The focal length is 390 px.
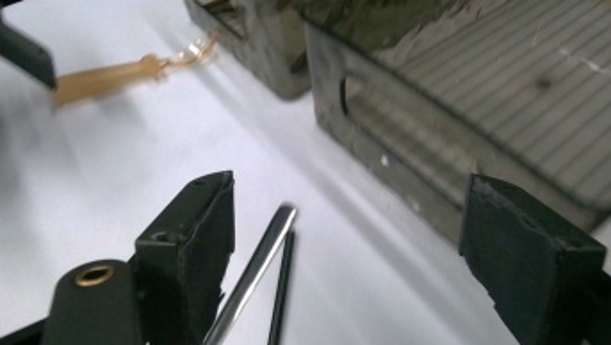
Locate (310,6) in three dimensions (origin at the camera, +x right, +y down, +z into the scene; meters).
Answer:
(0.003, -0.082, 0.188)

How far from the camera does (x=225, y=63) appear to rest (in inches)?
11.63

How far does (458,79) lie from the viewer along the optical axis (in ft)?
0.837

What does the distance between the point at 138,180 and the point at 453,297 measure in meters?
0.187

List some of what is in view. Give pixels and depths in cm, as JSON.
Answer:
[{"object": "spoon handle", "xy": [244, 290], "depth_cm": 18.6}]

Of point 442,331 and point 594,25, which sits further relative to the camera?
point 594,25

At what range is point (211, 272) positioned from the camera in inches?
3.23

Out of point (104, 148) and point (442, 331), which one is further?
point (104, 148)

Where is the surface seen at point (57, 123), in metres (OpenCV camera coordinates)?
(-0.177, -0.035, 0.277)

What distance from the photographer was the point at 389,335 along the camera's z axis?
6.56 inches

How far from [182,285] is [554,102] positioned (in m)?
0.248

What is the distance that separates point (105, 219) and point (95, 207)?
13 millimetres

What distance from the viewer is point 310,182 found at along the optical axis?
220 mm

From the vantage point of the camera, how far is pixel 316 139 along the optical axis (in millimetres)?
238

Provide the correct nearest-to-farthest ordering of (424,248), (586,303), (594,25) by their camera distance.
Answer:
(586,303) → (424,248) → (594,25)

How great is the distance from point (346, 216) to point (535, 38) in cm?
19.7

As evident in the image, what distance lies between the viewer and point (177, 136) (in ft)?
0.838

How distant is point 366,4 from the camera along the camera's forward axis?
0.700 feet
